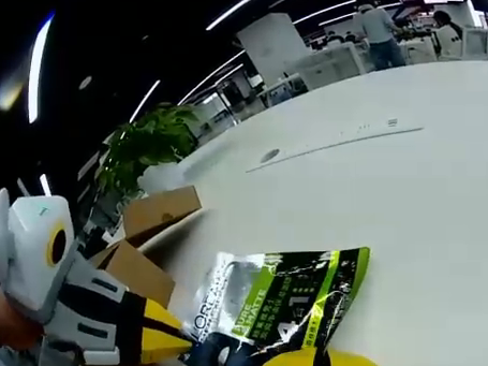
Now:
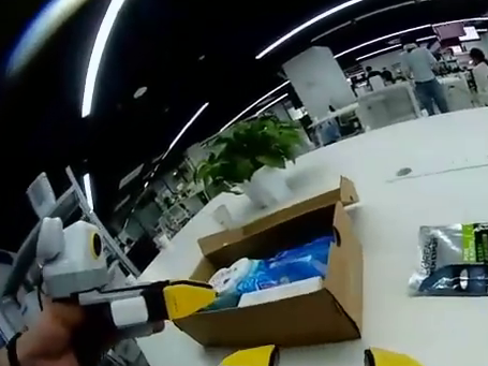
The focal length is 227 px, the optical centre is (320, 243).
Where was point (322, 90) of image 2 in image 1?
[277, 57]
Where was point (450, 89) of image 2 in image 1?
[410, 51]
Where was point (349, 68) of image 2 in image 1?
[311, 33]
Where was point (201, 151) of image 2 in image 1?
hidden
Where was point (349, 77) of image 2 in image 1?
[309, 43]
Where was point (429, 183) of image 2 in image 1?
[284, 171]
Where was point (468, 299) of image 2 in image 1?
out of view
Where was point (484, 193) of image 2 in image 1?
[340, 189]
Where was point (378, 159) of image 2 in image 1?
[266, 137]
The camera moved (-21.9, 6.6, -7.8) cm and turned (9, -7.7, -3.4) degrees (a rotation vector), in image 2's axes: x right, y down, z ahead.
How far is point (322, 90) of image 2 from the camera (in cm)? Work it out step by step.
Same point in image 1: (277, 57)
Lens distortion: too large to triangulate
Depth: about 461.9 cm
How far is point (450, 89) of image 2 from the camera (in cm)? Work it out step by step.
Same point in image 1: (410, 51)
Lens distortion: too large to triangulate
Depth: about 201.5 cm
